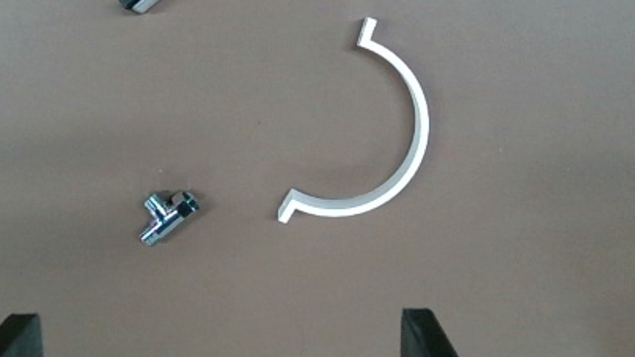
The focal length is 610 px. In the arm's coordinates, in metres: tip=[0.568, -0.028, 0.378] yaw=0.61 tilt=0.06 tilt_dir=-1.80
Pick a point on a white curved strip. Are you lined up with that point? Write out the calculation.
White curved strip: pixel (297, 202)
Spot straight below the gripper: (270, 109)
Error right in the image ≈ 0.023 m
Error up in the image ≈ -0.082 m
Image right, in the arm's axes = (cos(yaw), sin(yaw)) = (cos(0.61), sin(0.61)) = (0.820, 0.573)
Image up, in the arm's axes = (-sin(yaw), cos(yaw)) = (-0.573, 0.820)
Move = error right × image right + error up × image up = 0.023 × (0.820, 0.573) + (-0.082) × (-0.573, 0.820) = (0.066, -0.054) m
New position = tip + move = (0.568, -0.028) + (0.066, -0.054) = (0.634, -0.082) m
Length of the move = √(0.066² + (-0.054)²) = 0.085 m
Lined up (within 0.02 m)? 0.085 ≥ 0.02, so no
